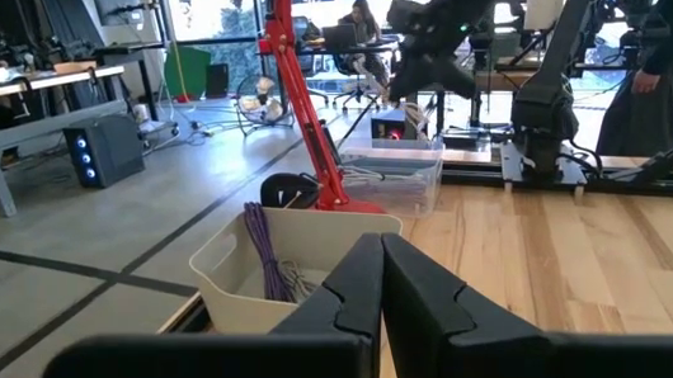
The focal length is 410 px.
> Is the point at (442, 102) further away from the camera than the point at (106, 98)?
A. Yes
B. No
B
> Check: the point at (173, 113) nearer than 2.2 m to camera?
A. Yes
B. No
B
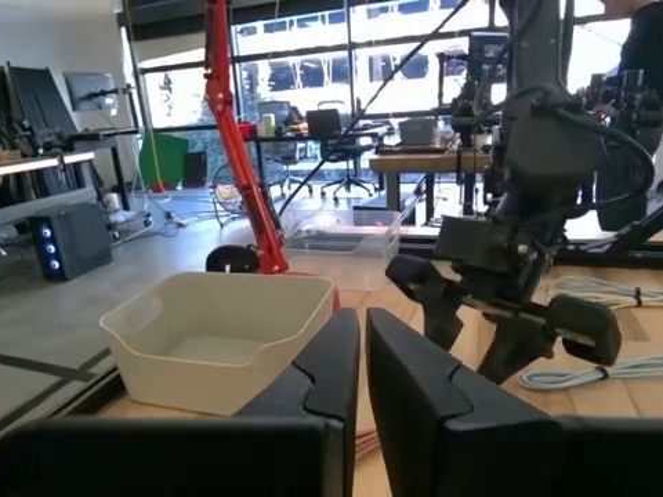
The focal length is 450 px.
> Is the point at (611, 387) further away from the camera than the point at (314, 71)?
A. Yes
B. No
B
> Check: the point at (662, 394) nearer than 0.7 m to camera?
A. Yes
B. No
A
